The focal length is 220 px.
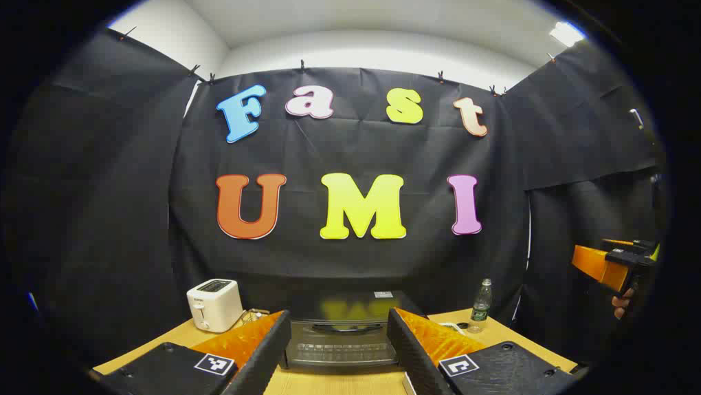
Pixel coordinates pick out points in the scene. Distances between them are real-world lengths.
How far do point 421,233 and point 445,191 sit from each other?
22.6 cm

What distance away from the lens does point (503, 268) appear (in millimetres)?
809

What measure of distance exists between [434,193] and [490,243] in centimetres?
38.3

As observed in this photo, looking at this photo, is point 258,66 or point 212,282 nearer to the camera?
point 212,282

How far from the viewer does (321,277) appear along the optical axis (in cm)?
76.4

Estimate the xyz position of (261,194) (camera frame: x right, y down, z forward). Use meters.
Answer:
(-0.348, -0.019, 0.812)

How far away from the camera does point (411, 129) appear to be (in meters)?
0.902

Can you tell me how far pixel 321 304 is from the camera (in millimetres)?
470

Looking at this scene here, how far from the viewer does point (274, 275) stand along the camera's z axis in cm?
75.2

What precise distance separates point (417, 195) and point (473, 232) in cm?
32.0

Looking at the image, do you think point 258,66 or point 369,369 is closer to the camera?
point 369,369

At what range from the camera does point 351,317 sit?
15.38 inches

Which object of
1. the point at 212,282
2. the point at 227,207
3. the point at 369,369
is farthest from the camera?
the point at 227,207

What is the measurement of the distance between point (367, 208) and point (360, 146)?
0.936 feet

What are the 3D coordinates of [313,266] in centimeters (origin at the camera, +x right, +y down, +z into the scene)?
(-13.9, 29.0, 77.1)

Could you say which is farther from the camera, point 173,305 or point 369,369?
point 173,305

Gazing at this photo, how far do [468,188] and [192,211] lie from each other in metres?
1.199

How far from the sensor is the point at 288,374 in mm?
341

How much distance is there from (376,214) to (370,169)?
0.661ft

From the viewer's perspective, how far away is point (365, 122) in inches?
35.22

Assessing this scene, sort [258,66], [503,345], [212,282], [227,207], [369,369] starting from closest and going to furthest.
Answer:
[503,345] < [369,369] < [212,282] < [227,207] < [258,66]

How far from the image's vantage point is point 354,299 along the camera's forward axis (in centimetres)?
51.3

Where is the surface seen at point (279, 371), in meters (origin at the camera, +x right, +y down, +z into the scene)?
(-0.170, 0.469, 0.343)
